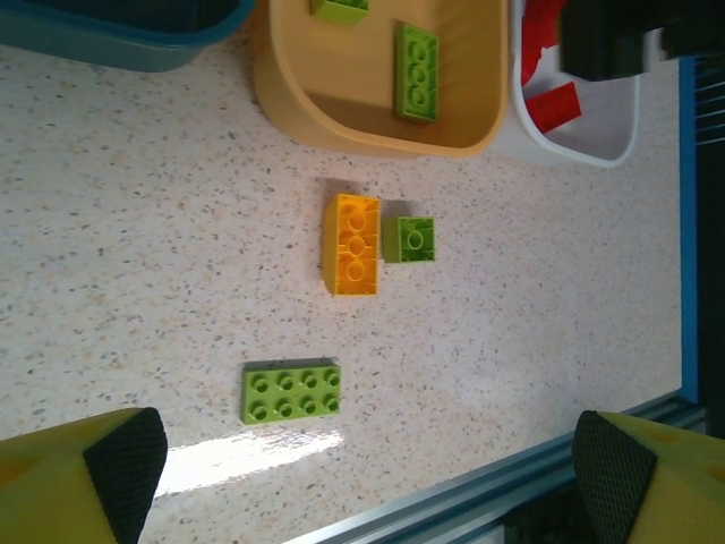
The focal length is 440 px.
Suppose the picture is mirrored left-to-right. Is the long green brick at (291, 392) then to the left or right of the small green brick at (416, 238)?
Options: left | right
right
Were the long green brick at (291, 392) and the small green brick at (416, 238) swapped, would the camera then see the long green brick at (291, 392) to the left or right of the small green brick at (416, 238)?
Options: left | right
right
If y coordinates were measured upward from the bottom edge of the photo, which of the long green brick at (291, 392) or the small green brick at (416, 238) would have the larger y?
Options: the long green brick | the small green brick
the small green brick
